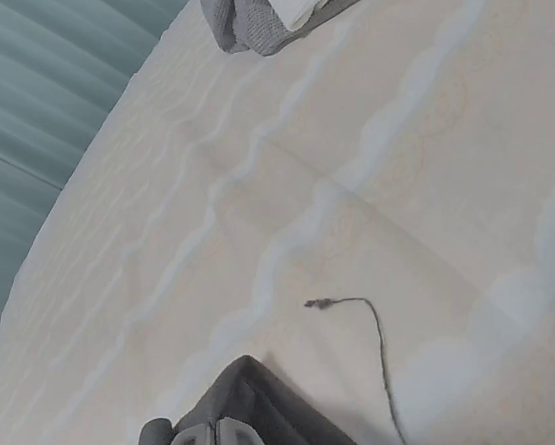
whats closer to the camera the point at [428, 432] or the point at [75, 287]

point at [428, 432]

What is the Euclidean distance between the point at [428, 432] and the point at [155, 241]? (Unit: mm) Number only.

207

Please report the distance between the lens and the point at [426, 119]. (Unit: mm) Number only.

124

